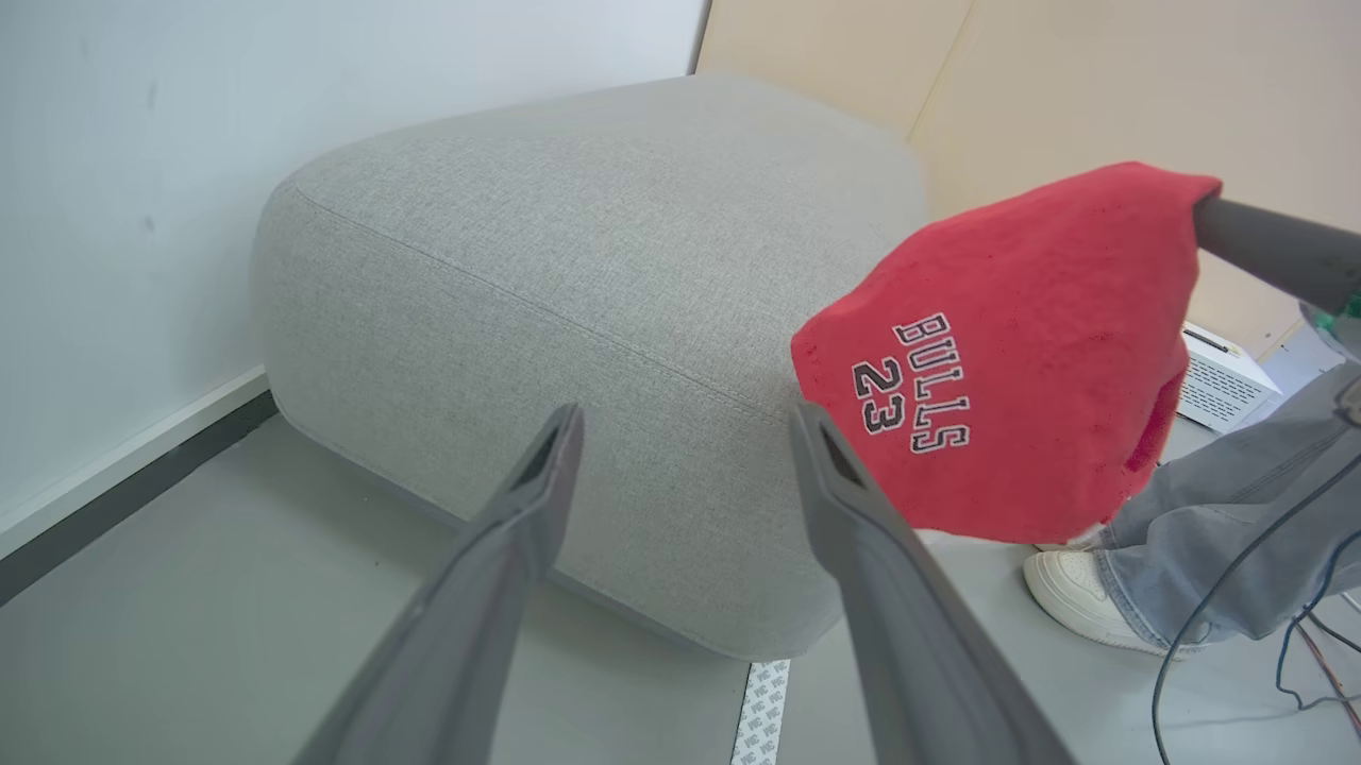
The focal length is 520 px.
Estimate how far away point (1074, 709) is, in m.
0.592
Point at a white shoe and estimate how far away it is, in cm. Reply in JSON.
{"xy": [1085, 594], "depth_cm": 65.2}
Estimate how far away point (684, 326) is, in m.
0.362
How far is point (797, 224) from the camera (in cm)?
48.8
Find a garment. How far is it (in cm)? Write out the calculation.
Position in the image: (1010, 350)
Edges: (955, 534), (1019, 195)
Size in pixels = √((1019 − 955)² + (534 − 195)²) = 345 px
Actual size ≈ 15.2 cm
Depth = focal length × actual size / size in pixels = 520 × 15.2 / 345 = 22.9 cm
